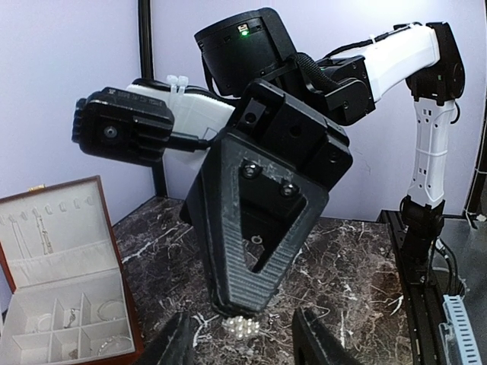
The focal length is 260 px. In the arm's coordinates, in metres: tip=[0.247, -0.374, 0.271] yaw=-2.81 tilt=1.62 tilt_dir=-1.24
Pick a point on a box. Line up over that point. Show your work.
Box: at (71, 315)
Spot straight below the gripper: (243, 322)
Offset right in the image ≈ -0.311 m
Offset up in the image ≈ 0.182 m
Image right, in the arm's axes = (cos(yaw), sin(yaw)) = (cos(-2.81), sin(-2.81)) = (-0.946, -0.326)
Image up, in the arm's axes = (-sin(yaw), cos(yaw)) = (0.326, -0.946)
Move = offset right · image right + offset up · image up = -0.311 · (-0.946, -0.326) + 0.182 · (0.326, -0.946) = (0.354, -0.071) m
New position = tip + move = (0.247, -0.374) + (0.354, -0.071) = (0.601, -0.445) m
Length of the move = √(0.354² + (-0.071)²) = 0.361 m
Already lined up (within 0.02 m)? 0.361 ≥ 0.02, so no
